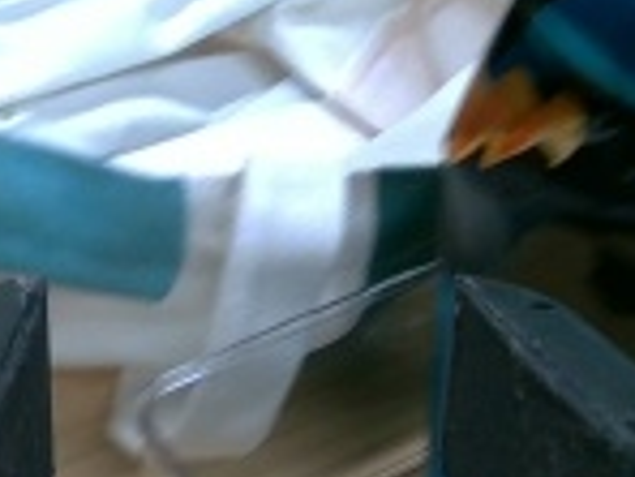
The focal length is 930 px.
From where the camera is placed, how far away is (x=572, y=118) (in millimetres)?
173

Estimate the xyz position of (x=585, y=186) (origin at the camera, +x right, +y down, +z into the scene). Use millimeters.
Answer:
(45, -8, 170)

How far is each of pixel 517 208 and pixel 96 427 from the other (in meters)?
0.150

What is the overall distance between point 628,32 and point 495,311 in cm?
8.6

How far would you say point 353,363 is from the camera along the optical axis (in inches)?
12.22

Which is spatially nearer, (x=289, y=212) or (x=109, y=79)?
(x=289, y=212)

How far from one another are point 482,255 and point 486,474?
3.59 inches

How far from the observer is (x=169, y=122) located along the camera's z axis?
386mm

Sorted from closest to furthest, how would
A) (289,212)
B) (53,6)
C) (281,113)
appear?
(289,212)
(53,6)
(281,113)

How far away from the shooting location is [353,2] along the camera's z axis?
0.427 metres

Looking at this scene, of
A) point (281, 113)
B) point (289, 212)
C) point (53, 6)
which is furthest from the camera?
point (281, 113)

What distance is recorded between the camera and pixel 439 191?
233mm

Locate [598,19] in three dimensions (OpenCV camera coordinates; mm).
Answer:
(46, -36, 169)

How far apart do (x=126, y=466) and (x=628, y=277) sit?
0.510ft

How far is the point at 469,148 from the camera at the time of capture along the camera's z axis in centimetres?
18.8

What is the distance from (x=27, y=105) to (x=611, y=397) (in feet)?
1.041

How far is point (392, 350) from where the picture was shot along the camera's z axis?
0.318 meters

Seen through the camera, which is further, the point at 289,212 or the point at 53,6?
the point at 53,6

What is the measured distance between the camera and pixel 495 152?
18.3 cm

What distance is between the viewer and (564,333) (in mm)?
94

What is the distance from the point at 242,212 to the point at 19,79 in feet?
0.645

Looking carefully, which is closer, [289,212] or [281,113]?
[289,212]

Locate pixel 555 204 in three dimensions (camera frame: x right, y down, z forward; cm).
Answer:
(4.0, -0.6, 17.3)
